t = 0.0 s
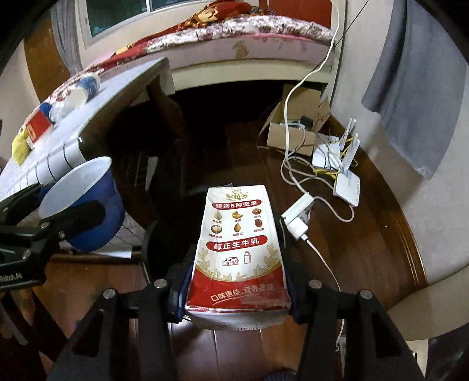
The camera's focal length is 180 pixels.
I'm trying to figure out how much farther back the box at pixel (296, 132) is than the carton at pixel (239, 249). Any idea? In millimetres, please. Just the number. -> 538
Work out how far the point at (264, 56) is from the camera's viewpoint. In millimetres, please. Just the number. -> 537
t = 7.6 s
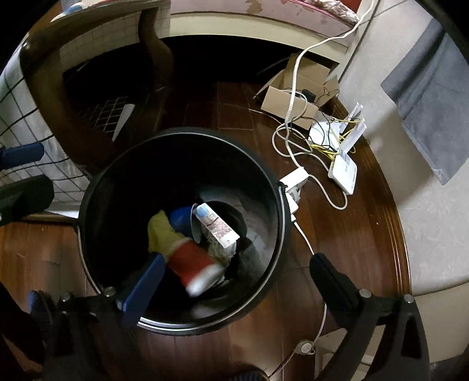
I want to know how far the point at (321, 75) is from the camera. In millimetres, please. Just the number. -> 584
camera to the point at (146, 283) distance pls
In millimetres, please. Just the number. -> 80
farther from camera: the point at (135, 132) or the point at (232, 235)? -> point at (135, 132)
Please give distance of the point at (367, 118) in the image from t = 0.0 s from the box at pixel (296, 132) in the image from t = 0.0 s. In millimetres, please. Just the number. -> 331
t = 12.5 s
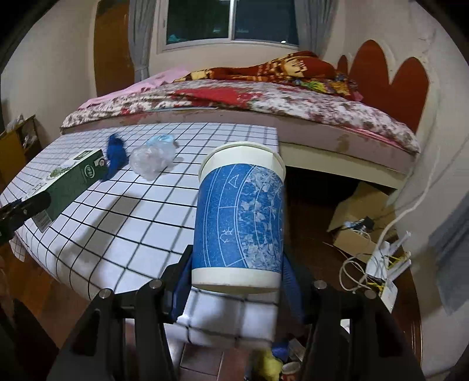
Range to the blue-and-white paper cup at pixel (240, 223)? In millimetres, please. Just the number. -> 90
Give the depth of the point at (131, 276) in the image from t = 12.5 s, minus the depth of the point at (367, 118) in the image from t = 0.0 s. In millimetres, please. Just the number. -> -369
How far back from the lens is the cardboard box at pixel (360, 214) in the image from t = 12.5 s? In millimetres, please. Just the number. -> 769
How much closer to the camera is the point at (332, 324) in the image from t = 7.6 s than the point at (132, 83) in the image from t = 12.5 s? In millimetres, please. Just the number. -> 1288
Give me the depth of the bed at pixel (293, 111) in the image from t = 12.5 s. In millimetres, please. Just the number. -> 518
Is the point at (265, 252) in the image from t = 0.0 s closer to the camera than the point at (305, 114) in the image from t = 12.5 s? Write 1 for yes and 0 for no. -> 1
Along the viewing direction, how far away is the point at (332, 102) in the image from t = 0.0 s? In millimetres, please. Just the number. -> 744
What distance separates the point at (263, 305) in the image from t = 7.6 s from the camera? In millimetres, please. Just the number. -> 353
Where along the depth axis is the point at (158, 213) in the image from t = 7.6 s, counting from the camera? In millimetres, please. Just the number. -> 322
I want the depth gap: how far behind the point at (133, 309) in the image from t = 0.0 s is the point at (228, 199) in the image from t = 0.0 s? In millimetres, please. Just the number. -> 80
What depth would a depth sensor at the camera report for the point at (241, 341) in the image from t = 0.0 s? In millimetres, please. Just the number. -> 361
